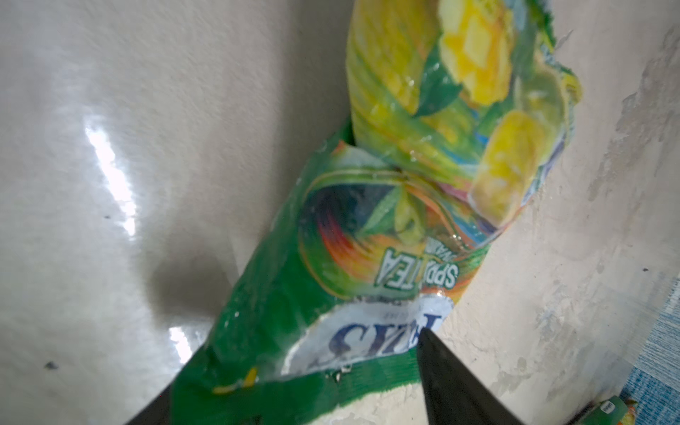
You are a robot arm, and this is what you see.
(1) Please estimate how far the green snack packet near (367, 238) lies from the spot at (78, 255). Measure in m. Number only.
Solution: 0.092
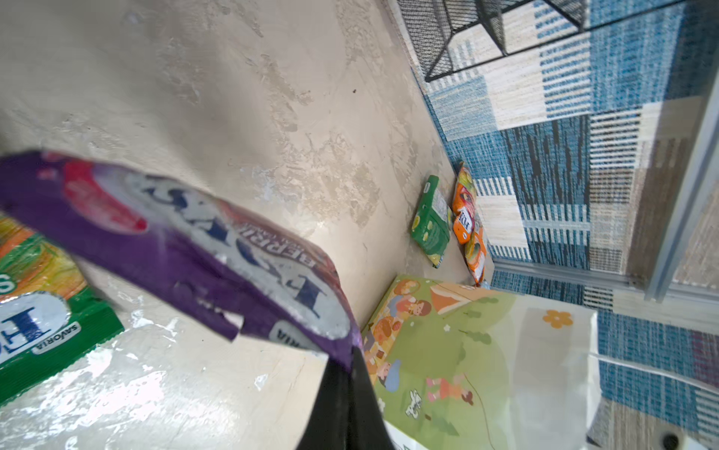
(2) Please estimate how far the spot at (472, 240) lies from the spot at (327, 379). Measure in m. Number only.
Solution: 0.683
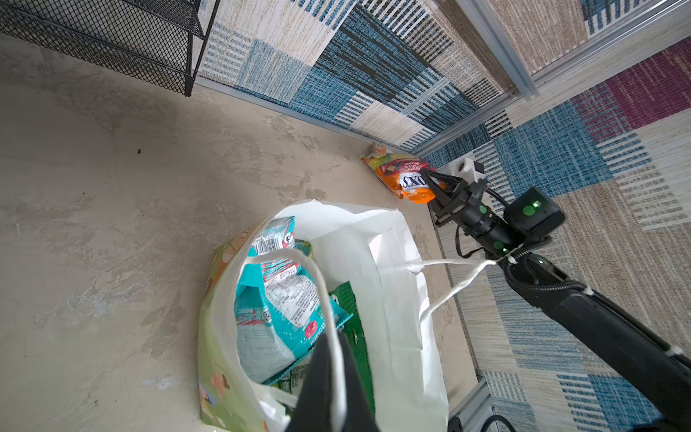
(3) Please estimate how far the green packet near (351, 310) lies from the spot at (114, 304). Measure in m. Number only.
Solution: 0.290
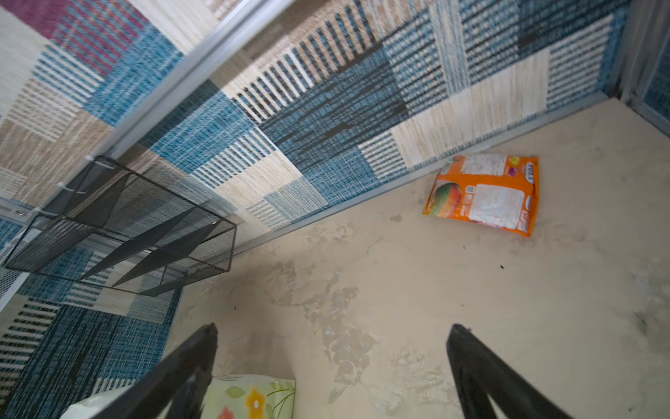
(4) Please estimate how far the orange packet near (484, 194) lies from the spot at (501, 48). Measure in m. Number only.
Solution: 0.208
